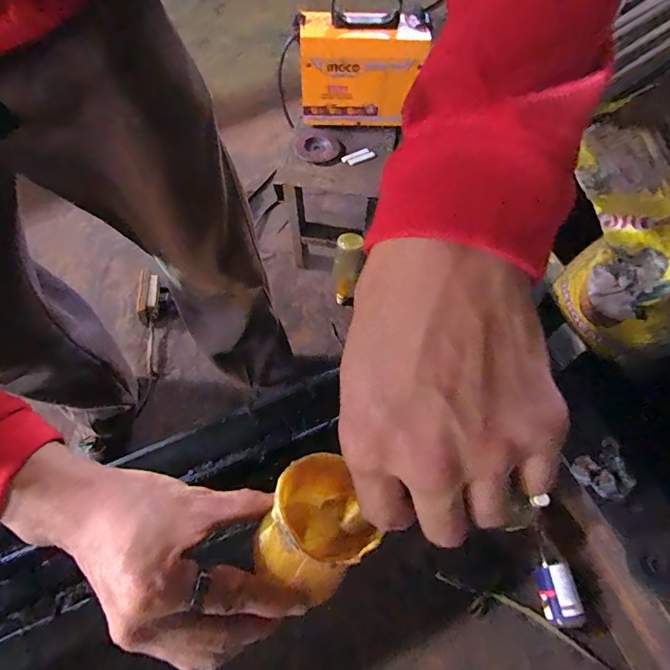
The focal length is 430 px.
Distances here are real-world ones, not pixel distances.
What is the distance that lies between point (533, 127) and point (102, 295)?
1.173 m

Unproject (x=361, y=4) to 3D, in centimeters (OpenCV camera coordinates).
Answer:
(5.1, -62.6, 80.7)

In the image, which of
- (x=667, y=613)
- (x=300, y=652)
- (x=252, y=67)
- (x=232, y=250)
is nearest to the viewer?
(x=232, y=250)

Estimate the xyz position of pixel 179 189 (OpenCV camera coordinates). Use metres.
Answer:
(-0.174, -0.162, 0.474)

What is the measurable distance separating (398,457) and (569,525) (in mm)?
852

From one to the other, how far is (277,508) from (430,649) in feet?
2.577

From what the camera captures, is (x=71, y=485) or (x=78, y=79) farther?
(x=78, y=79)

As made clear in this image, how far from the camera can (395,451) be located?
0.476 ft

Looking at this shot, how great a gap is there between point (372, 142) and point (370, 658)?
1024 millimetres

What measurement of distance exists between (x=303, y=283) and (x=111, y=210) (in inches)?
25.08

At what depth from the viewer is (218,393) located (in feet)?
3.193

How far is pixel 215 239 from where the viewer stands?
0.526 m

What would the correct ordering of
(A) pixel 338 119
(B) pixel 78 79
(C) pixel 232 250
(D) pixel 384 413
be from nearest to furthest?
(D) pixel 384 413 < (B) pixel 78 79 < (C) pixel 232 250 < (A) pixel 338 119

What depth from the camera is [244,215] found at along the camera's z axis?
0.557 metres

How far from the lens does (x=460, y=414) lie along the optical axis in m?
0.139

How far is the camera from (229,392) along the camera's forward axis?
0.972 metres

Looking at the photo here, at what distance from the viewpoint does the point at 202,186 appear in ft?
1.589

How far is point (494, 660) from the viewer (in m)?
0.760

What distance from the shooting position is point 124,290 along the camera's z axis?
1.125m

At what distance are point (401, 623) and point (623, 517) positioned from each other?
45.0 centimetres

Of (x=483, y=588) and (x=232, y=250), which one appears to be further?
(x=483, y=588)

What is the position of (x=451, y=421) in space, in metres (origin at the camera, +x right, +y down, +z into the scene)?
(0.038, 0.028, 0.139)

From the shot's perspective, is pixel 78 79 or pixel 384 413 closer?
pixel 384 413
